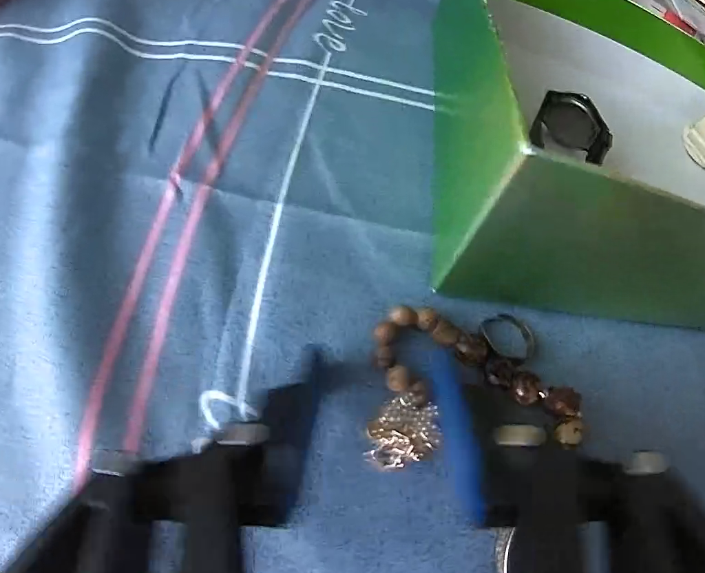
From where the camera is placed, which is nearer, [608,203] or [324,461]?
[608,203]

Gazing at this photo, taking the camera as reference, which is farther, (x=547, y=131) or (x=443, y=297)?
(x=547, y=131)

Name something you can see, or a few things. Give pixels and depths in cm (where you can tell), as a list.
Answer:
- black watch (571, 128): 18.9 cm
- brown bead bracelet (398, 324)
- dark ring (506, 337)

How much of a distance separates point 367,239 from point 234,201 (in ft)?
0.17

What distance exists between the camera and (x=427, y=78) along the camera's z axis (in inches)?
8.33

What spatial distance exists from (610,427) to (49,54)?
1.163ft

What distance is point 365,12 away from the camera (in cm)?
23.9

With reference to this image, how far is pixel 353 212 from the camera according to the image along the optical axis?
0.531ft

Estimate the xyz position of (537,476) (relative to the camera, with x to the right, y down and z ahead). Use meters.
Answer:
(0.033, 0.035, 0.066)

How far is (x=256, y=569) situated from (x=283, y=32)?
0.842ft

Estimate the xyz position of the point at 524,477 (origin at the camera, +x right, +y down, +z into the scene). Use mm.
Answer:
(31, 35, 67)

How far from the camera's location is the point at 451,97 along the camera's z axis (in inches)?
6.40

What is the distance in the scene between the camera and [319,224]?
157mm

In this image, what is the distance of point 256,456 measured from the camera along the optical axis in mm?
73

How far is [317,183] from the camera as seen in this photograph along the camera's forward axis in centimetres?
16.6

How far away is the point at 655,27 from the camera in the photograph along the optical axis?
0.19 m

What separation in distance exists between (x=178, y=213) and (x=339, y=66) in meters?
0.12

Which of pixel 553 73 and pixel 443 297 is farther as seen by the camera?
pixel 553 73
